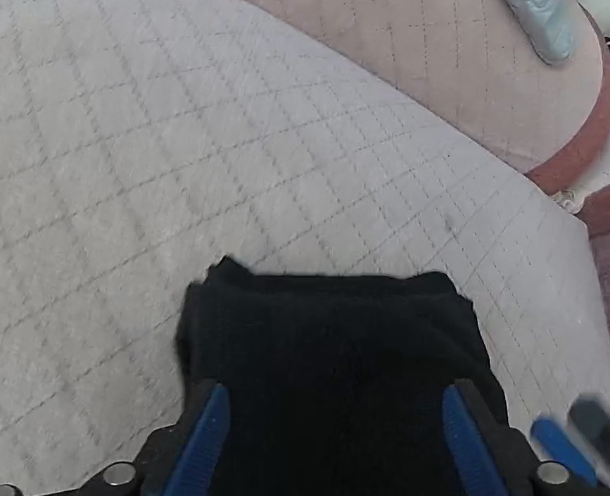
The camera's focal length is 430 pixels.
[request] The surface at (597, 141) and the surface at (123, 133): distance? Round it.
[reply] Approximately 24 inches.
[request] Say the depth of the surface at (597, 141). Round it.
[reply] Approximately 20 inches.
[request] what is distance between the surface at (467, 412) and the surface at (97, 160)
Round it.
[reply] Approximately 8 inches.
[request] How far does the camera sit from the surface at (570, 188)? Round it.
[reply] Approximately 23 inches.
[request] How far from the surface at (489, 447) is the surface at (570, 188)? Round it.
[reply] Approximately 26 inches.
